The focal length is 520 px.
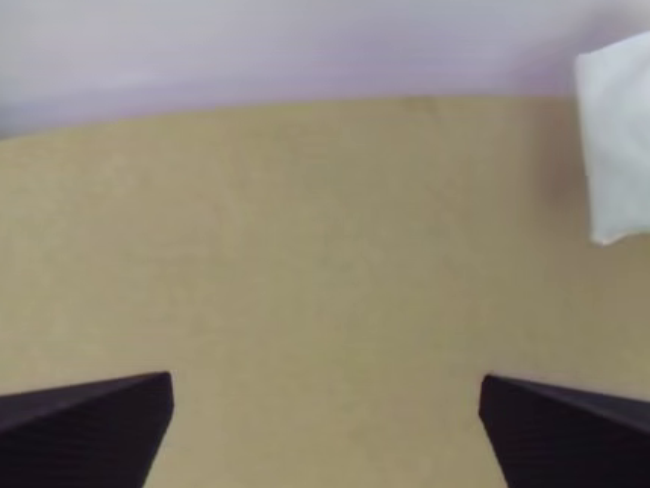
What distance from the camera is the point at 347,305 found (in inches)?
17.01

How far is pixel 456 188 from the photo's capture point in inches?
20.16

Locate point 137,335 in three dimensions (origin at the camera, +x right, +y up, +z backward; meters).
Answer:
(-0.144, -0.070, -0.378)

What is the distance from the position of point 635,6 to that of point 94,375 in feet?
2.665

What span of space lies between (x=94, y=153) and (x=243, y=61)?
204mm

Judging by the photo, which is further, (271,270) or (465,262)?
(465,262)

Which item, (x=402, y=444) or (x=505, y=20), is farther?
(x=505, y=20)

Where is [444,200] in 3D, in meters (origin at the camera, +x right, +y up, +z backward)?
(0.117, 0.043, -0.502)

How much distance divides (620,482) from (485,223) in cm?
46.2

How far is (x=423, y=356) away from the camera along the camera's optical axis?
1.414 ft

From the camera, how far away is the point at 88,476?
72 millimetres

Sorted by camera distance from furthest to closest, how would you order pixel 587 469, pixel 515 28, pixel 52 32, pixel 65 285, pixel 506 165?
pixel 515 28 → pixel 506 165 → pixel 52 32 → pixel 65 285 → pixel 587 469

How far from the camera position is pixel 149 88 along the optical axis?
0.536 meters

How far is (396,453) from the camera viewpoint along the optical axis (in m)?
0.392

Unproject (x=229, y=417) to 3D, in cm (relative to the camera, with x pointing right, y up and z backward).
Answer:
(-7.1, -12.9, -37.1)

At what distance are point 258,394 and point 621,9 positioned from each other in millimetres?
699

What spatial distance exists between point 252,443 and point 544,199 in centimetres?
39.7

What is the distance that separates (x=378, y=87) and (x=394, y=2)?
0.149 meters

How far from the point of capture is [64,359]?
1.162ft

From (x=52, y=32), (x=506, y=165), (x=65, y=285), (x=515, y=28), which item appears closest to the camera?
(x=65, y=285)

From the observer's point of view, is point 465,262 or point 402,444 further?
point 465,262

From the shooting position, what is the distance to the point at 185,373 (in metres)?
0.376

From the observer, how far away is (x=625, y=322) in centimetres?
50.7
